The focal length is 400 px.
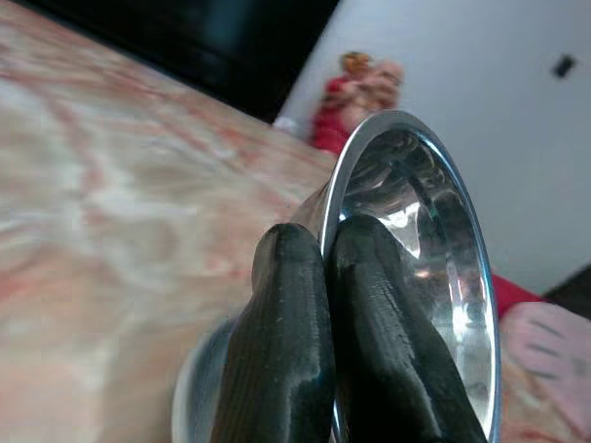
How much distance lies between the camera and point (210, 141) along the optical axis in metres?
0.584

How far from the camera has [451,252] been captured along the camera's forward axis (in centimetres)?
20.1

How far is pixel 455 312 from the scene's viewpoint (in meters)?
0.199

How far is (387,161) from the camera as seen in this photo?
0.163 metres

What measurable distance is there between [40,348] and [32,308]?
28mm

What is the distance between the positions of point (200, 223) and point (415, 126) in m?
0.268

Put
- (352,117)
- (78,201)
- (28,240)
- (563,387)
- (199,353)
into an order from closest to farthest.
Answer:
(199,353) < (28,240) < (78,201) < (563,387) < (352,117)

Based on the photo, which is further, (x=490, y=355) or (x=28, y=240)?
(x=28, y=240)

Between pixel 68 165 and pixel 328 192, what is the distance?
12.80 inches

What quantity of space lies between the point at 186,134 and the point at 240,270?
286 millimetres

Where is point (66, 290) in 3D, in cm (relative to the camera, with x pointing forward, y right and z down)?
(23.3, -13.8, 4.2)

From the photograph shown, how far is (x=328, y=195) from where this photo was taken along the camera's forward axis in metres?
0.097

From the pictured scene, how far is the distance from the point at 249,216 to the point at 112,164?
15.2cm

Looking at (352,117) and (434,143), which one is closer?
(434,143)

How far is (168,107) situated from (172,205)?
29.9cm

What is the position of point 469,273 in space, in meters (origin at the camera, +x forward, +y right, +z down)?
(0.199, 0.089, 0.026)

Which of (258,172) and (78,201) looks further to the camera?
(258,172)

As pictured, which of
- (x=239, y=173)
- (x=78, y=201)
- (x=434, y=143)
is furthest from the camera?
(x=239, y=173)

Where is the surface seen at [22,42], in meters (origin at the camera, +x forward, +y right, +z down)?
(0.525, -0.372, -0.245)

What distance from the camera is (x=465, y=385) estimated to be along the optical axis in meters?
0.183

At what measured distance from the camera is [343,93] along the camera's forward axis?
4.042 feet

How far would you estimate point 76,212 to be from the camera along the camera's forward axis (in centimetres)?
29.6

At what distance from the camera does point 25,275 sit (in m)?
0.226
